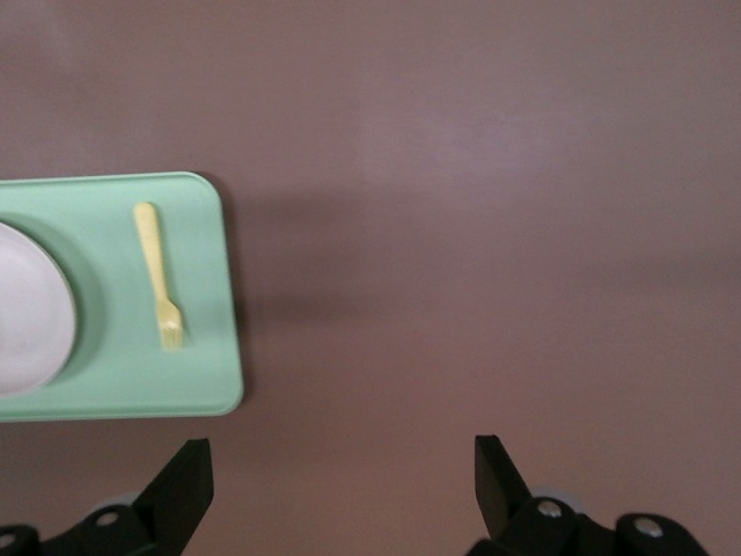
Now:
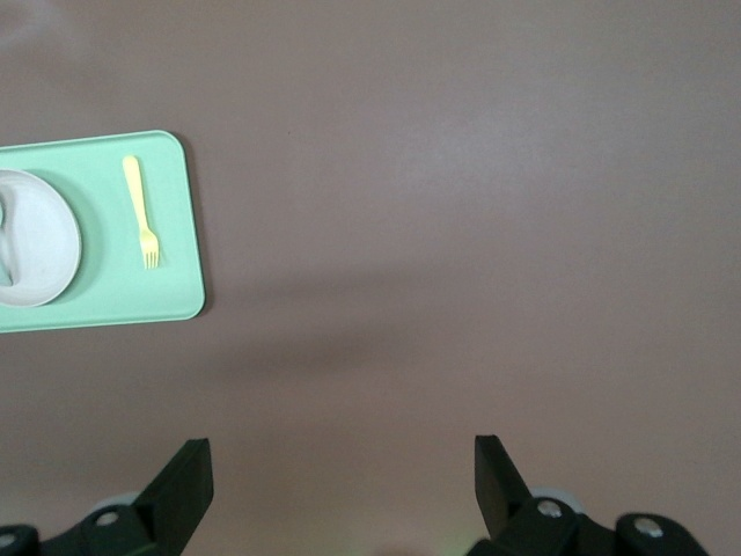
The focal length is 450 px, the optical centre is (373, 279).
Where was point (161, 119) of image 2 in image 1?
[187, 155]
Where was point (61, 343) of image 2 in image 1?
[50, 435]
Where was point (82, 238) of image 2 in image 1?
[78, 306]
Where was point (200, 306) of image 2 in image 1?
[237, 399]
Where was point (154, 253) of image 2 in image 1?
[175, 330]
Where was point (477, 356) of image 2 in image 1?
[585, 464]
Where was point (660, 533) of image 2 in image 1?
on the gripper
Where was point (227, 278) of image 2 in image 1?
[273, 364]
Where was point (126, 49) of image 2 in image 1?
[140, 54]
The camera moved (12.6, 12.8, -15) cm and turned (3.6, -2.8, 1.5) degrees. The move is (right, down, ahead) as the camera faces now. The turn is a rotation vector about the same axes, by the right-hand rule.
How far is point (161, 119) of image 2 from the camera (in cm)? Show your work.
In image 1: (187, 155)
Lens distortion: small
With the camera's turn undone = (187, 155) rotated by (-3.6, 2.8, -1.5) degrees = (212, 191)
Shift in y = 191 - 119 = 72 px
Pixels from centre = 191 - 279 = -88 px
Depth = (focal length * move down - pixels from centre * move ahead) / shift = (450 * 12.8 - (-88) * (-15)) / 72 = (5760 - 1320) / 72 = 4440 / 72 = 61.7 cm
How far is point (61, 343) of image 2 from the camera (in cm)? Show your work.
In image 1: (50, 435)
Lens distortion: small
With the camera's turn undone = (50, 435) rotated by (-3.6, 2.8, -1.5) degrees = (79, 470)
Shift in y = 470 - 343 = 127 px
Pixels from centre = 470 - 279 = 191 px
Depth = (focal length * move down - pixels from centre * move ahead) / shift = (450 * 12.8 - 191 * (-15)) / 127 = (5760 - (-2865)) / 127 = 8625 / 127 = 67.9 cm
